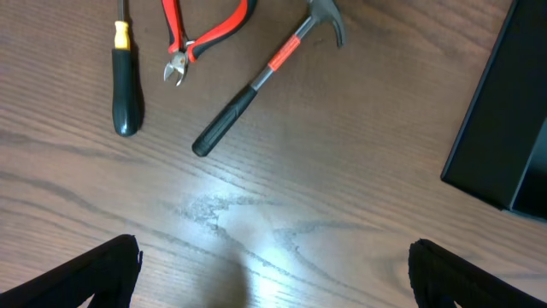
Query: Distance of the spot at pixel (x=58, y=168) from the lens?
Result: approx. 27.1 cm
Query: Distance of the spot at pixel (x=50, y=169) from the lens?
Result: approx. 27.1 cm
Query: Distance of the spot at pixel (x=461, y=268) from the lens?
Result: approx. 7.1 cm
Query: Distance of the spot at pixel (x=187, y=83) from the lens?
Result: approx. 25.9 cm
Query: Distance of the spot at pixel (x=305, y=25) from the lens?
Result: approx. 24.4 cm
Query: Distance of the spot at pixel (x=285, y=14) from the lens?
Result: approx. 25.0 cm
